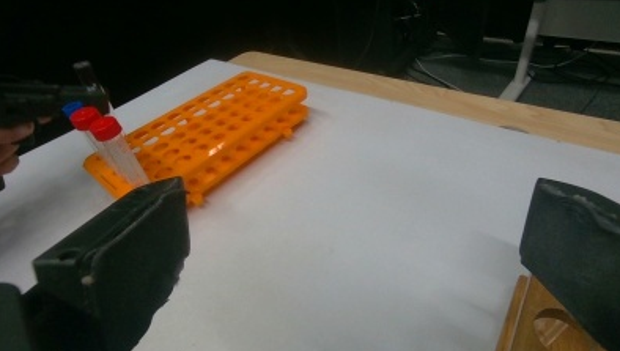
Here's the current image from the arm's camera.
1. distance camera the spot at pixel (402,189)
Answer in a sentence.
The camera sees the spot at pixel (402,189) at a depth of 33.5 centimeters.
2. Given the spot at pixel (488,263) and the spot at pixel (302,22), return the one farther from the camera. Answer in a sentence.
When the spot at pixel (488,263) and the spot at pixel (302,22) are compared by camera distance, the farther is the spot at pixel (302,22).
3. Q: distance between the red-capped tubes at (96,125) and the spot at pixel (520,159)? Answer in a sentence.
The spot at pixel (520,159) lies at a distance from the red-capped tubes at (96,125) of about 38.8 centimeters.
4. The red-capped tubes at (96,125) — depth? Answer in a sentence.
Looking through the camera, the red-capped tubes at (96,125) are about 27.0 centimeters away.
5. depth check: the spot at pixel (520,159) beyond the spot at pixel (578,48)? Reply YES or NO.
NO
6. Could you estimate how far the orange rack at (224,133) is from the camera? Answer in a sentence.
The camera sees the orange rack at (224,133) at a depth of 37.4 centimeters.
